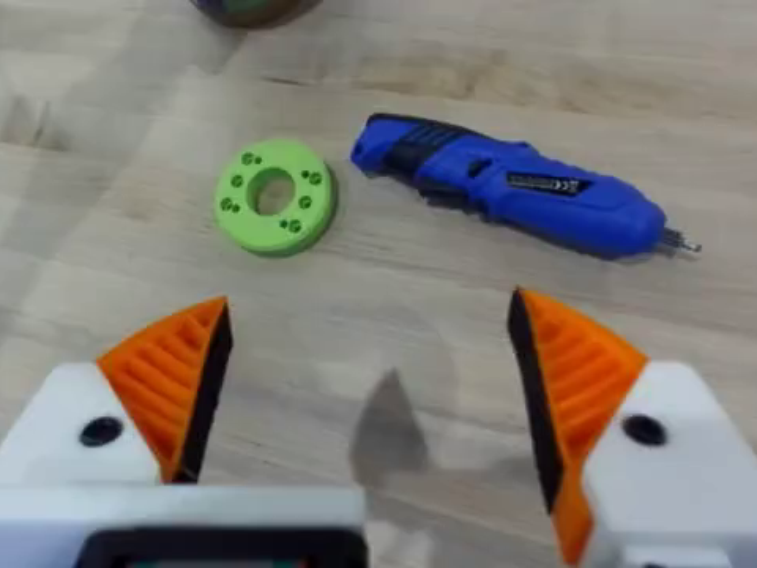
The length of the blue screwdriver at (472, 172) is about 22.1 centimetres.
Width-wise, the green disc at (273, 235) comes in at 8.4 centimetres.
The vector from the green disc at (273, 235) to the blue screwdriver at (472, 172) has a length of 14.3 centimetres.
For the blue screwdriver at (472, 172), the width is 4.6 centimetres.
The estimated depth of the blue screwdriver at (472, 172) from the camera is 37.0 centimetres.
